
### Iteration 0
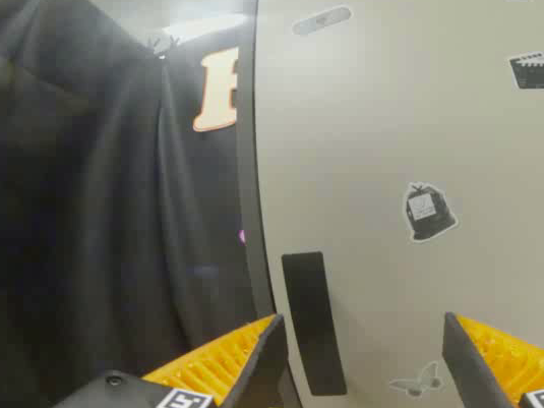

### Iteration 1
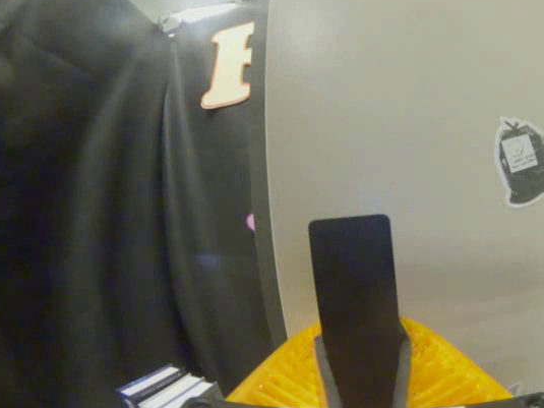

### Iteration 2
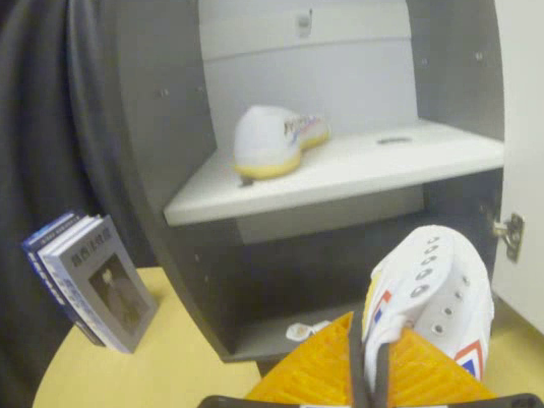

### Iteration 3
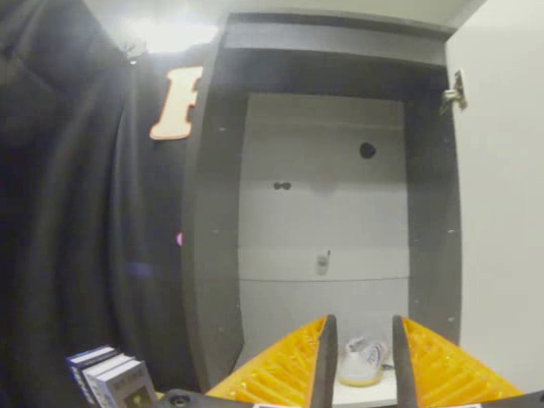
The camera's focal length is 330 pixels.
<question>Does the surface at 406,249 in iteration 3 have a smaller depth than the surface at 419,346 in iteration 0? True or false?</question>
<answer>False.</answer>
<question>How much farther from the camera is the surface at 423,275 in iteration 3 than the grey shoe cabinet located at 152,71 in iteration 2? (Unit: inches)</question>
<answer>9.0 inches.</answer>
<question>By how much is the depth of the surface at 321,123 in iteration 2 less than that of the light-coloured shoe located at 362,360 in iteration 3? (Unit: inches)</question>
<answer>3.4 inches.</answer>
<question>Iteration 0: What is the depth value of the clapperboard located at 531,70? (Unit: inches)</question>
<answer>Roughly 7.4 inches.</answer>
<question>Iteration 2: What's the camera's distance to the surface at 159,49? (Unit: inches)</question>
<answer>Roughly 12.6 inches.</answer>
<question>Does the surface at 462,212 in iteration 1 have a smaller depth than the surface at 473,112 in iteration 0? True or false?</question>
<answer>True.</answer>
